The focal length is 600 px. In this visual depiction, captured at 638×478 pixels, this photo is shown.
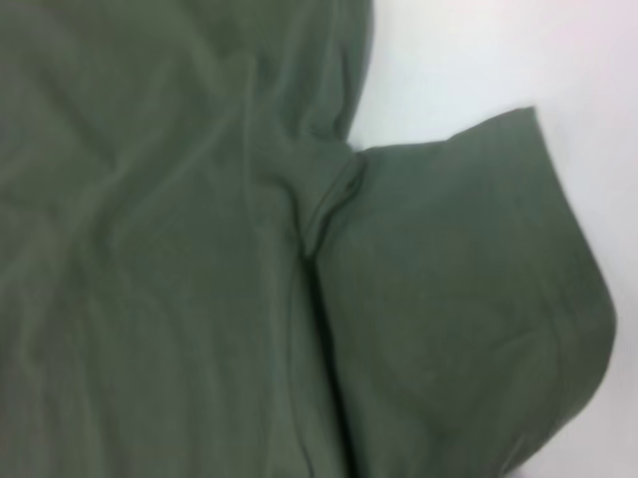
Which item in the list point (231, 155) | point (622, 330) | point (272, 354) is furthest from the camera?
point (231, 155)

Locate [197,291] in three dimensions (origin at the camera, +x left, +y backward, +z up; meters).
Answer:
(0.058, -0.275, -0.023)

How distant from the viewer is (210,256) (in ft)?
0.914

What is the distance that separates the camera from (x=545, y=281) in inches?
8.84

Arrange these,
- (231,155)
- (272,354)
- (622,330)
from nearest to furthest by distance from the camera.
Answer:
(622,330)
(272,354)
(231,155)

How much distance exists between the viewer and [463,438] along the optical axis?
223mm

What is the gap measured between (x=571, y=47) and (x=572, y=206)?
0.226 feet

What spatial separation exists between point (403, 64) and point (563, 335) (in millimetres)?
140

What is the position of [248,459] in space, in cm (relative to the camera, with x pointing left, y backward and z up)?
(3.0, -24.1, -8.7)

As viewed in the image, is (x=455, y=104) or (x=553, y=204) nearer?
(x=553, y=204)

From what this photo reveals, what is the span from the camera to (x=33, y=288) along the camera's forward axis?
1.024 ft

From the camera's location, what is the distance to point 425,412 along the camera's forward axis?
228mm

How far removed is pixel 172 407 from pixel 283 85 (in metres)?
0.156

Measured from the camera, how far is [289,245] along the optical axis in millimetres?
261

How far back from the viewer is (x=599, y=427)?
0.208 meters

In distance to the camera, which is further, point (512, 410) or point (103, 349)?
point (103, 349)

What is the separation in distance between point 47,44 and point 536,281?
1.034 ft

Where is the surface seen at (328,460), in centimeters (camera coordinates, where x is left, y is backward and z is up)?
(-0.1, -23.0, -8.4)

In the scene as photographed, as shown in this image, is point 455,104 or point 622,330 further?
point 455,104

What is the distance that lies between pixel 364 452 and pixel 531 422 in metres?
0.062

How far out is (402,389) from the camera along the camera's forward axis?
0.232m

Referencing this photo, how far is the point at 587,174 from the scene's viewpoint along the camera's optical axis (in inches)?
9.18

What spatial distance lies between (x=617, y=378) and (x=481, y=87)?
12.9 cm
